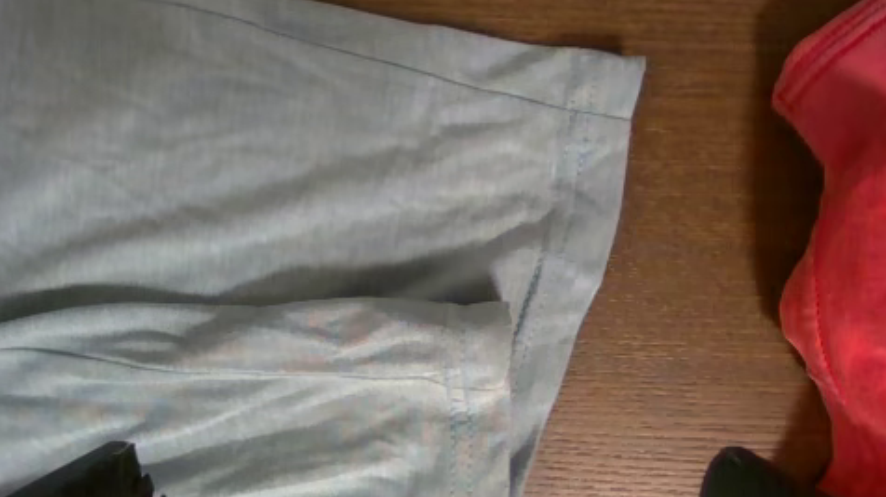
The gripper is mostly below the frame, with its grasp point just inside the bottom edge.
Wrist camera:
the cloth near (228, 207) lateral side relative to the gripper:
Left
